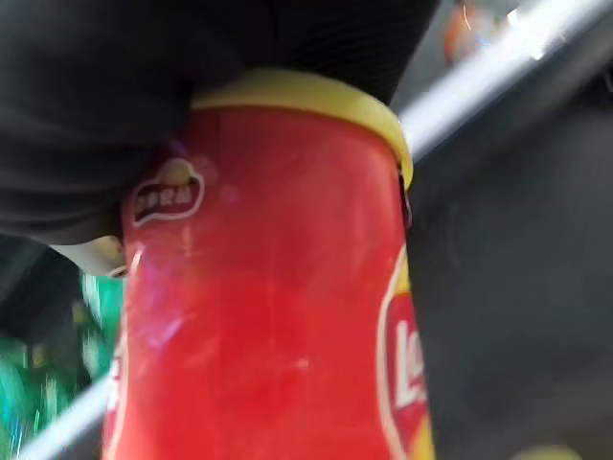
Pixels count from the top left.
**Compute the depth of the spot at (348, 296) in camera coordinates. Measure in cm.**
6.7cm.

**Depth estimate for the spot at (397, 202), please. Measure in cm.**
8.0cm.

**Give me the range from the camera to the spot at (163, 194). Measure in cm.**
6.9cm.

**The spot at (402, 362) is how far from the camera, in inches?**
2.9in.

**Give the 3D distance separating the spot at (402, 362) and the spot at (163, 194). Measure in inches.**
2.7in.

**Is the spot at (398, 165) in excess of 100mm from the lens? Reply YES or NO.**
NO.

